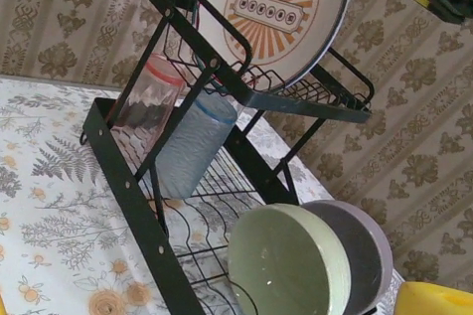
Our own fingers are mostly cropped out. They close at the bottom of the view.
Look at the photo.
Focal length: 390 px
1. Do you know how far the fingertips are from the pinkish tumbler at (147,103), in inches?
Estimated at 16.8in.
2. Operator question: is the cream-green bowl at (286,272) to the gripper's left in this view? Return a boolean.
False
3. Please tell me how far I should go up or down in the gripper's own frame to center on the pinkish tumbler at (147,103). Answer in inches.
It's 3.1in down in the gripper's frame.
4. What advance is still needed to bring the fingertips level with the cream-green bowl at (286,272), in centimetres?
Looks like 29.3cm.
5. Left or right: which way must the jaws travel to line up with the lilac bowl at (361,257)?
Right.
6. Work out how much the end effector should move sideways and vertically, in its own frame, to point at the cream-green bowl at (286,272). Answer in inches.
You'd move 4.5in right and 9.8in down.
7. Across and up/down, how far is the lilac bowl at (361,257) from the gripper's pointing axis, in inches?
Move 7.9in right and 9.0in down.
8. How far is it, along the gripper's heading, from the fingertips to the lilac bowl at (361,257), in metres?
Roughly 0.293m.
